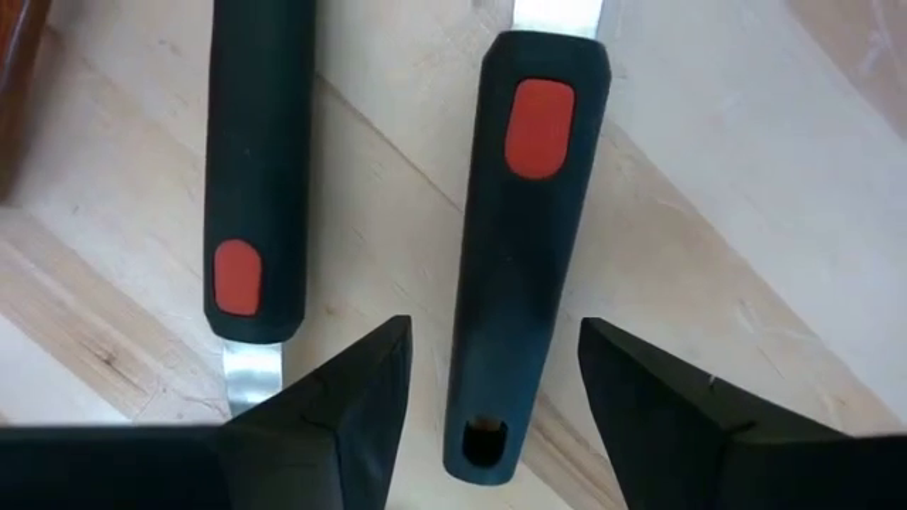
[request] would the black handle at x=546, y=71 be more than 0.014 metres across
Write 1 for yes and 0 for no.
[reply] 1
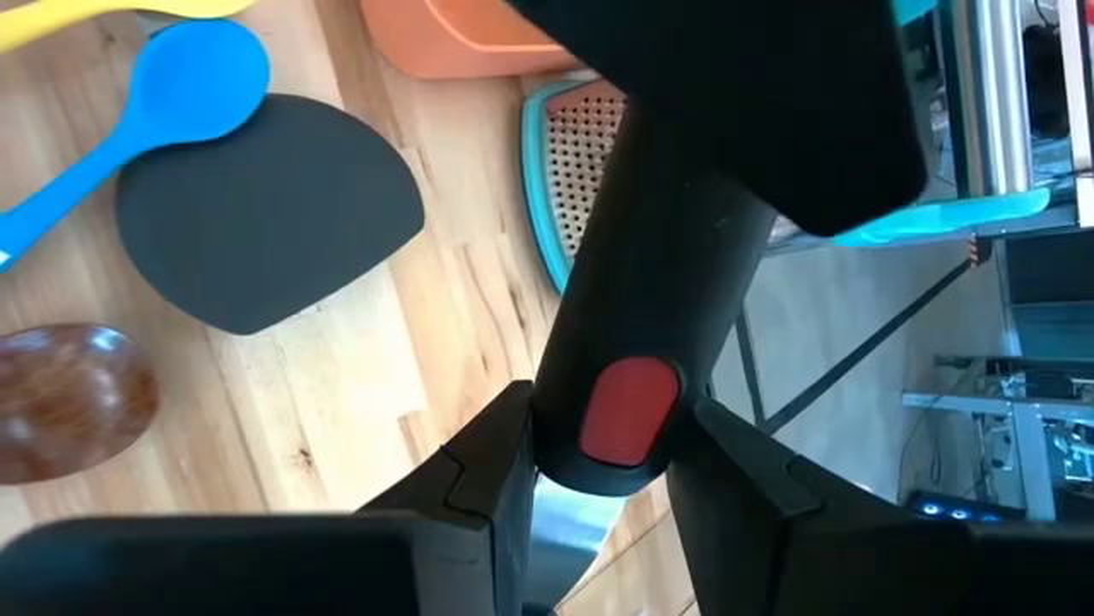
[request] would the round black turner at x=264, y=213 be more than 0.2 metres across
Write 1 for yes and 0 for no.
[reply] 0
